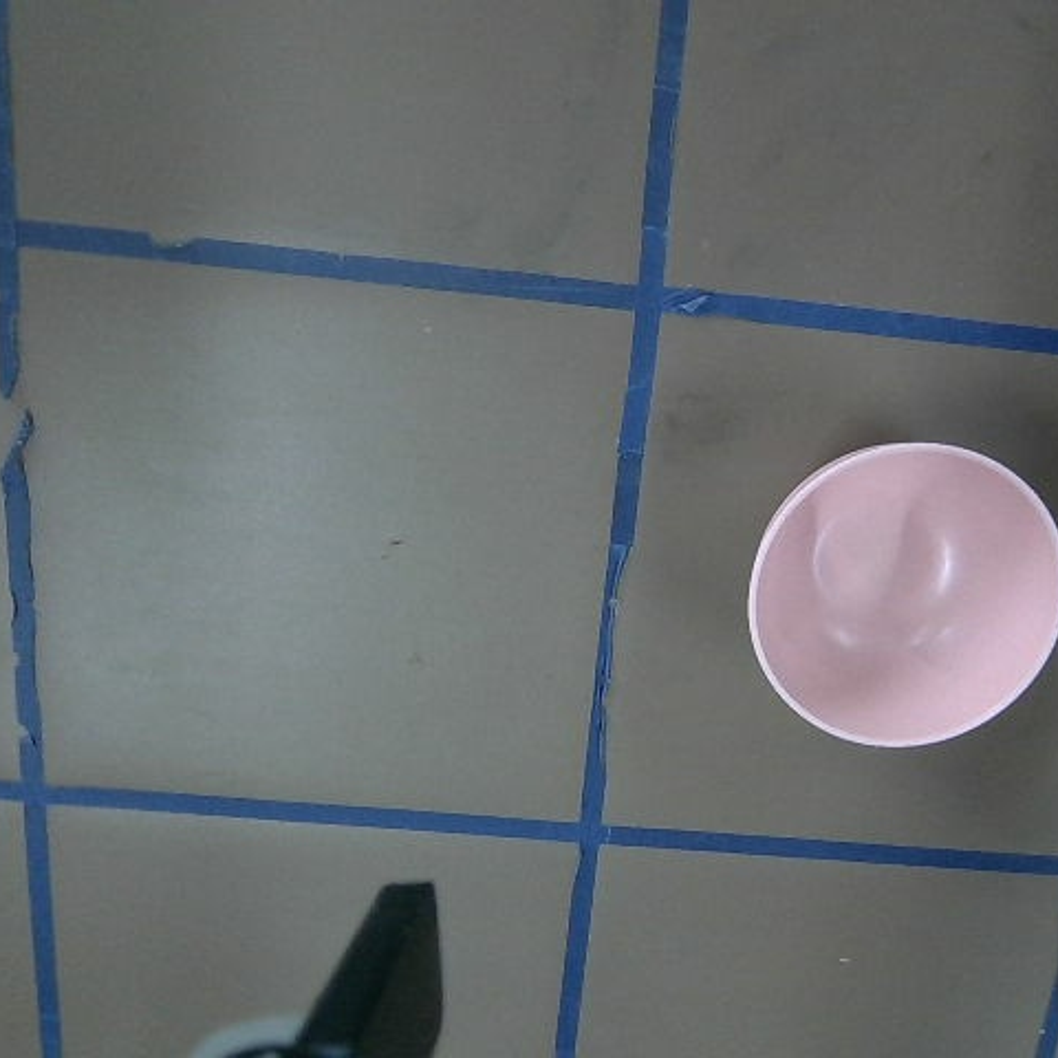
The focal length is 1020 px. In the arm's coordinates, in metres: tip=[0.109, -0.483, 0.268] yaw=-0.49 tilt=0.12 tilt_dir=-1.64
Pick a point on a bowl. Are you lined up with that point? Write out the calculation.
Bowl: at (911, 583)
Spot straight below the gripper: (669, 534)
Error right in the image ≈ 0.101 m
Error up in the image ≈ -0.024 m
Image right, in the arm's axes = (cos(yaw), sin(yaw)) = (cos(-0.49), sin(-0.49)) = (0.882, -0.471)
Image up, in the arm's axes = (-sin(yaw), cos(yaw)) = (0.471, 0.882)
Move = error right · image right + error up · image up = 0.101 · (0.882, -0.471) + (-0.024) · (0.471, 0.882) = (0.078, -0.069) m
New position = tip + move = (0.109, -0.483) + (0.078, -0.069) = (0.187, -0.552) m
Distance to move = √(0.078² + (-0.069)²) = 0.104 m
Lined up (within 0.02 m)? 0.104 ≥ 0.02, so no
